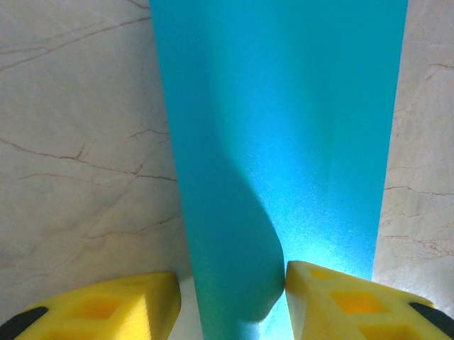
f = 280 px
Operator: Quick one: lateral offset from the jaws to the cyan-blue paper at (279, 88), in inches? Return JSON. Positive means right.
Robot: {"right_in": 0.6}
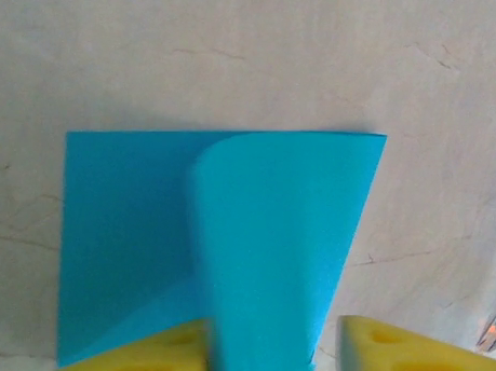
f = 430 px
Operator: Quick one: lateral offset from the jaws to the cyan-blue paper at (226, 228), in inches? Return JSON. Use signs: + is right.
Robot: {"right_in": -0.5}
